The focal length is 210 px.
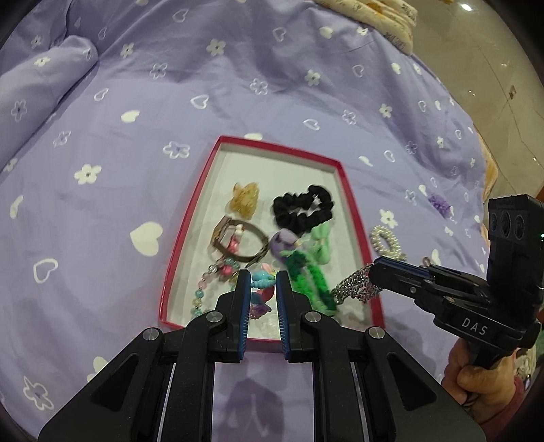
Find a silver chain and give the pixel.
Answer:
[353, 287]

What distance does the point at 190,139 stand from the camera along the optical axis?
306 millimetres

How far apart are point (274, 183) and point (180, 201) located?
0.138 m

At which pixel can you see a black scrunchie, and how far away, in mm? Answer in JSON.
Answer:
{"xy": [303, 207], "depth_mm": 279}

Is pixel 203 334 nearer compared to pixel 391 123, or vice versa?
pixel 203 334

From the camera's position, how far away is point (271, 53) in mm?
358

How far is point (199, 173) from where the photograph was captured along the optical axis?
273 mm

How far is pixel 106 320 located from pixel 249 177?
25.5 cm

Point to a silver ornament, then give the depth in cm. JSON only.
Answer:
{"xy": [385, 240], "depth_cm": 29.3}

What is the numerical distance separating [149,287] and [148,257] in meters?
0.032

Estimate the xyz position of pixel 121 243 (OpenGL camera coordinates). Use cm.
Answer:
(-14.6, -2.0, -18.3)

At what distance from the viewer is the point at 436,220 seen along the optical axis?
37.8 cm

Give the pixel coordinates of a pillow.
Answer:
(44, 88)

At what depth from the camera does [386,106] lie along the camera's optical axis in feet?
1.504

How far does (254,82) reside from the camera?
0.392 meters

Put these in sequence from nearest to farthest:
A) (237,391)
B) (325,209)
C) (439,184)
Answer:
(237,391)
(325,209)
(439,184)

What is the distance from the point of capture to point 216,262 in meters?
0.201

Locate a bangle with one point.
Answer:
(238, 245)

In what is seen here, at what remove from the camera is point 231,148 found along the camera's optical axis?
1.074ft

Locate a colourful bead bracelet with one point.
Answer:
(262, 281)

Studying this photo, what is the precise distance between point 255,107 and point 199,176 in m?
0.223

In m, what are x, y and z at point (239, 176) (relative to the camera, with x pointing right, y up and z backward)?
(-0.033, 0.069, -0.299)

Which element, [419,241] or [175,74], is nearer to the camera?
[419,241]
